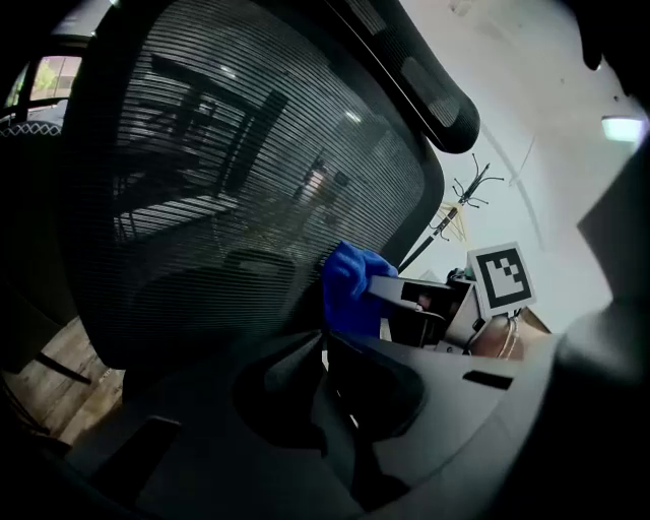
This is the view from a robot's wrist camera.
depth from camera for point (x=382, y=208)
(a) 4.3 inches
(b) 13.8 inches
(c) 6.3 inches
(d) 9.3 inches
(d)
What's the depth of point (x=394, y=286) in this frame?
(a) 6.4 inches
(b) 3.1 inches
(a)
How far is point (x=221, y=216) from me, looking through this camera?
(a) 6.7 inches
(b) 3.3 inches
(c) 4.7 inches
(c)
Does point (x=356, y=161) lie beyond 2.8 inches of the camera?
(a) Yes
(b) No
(a)
How far from the camera would you say point (x=385, y=215) is?
(a) 19.1 inches
(b) 2.6 inches
(c) 5.1 inches
(d) 9.9 inches
(d)
Point (x=424, y=255) is less than 80 inches from camera, true?
(a) No
(b) Yes
(b)
What depth does the camera see point (x=405, y=193) at?
(a) 4.6 inches
(b) 9.9 inches
(b)
